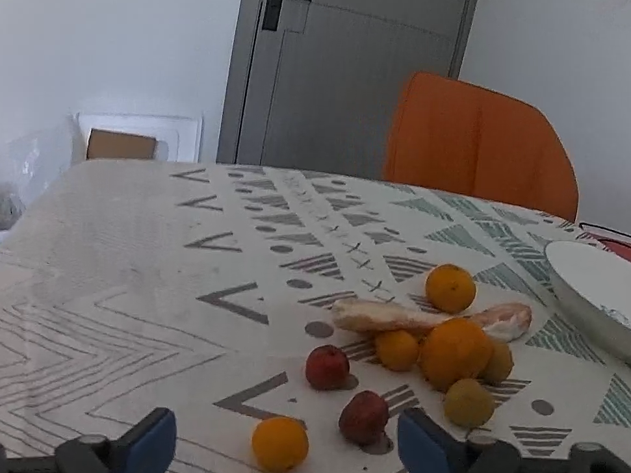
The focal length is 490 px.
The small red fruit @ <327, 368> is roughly 23 mm across.
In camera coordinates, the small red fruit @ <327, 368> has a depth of 252 mm.
